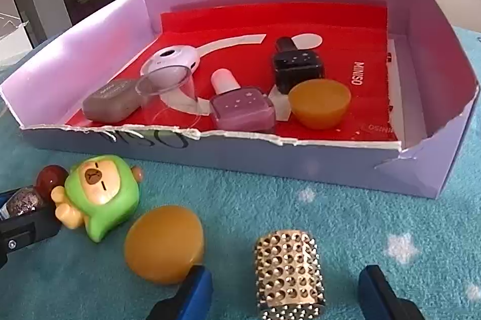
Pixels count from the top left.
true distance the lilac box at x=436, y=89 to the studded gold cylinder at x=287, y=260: 5.2 in
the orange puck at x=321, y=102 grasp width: 1.3 in
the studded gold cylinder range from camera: 4.3 in
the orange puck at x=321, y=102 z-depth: 6.7 in
